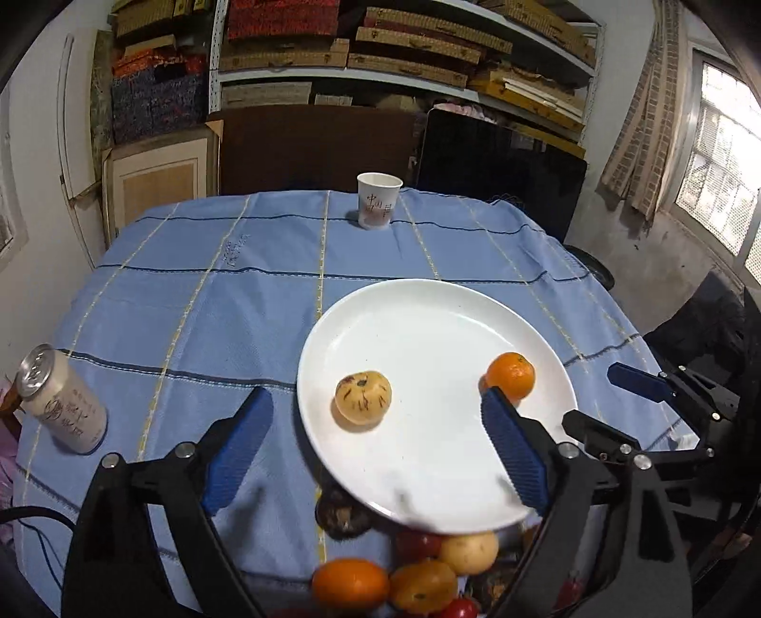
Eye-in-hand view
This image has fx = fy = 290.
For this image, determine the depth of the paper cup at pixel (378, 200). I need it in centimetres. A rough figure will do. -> 43 cm
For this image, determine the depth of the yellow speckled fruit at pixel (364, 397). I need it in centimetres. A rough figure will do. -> 20 cm
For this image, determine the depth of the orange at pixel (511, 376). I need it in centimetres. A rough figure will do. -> 23 cm
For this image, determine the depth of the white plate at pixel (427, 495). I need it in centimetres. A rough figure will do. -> 18 cm
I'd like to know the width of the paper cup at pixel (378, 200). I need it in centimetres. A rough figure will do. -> 6 cm
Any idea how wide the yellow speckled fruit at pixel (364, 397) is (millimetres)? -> 40 mm
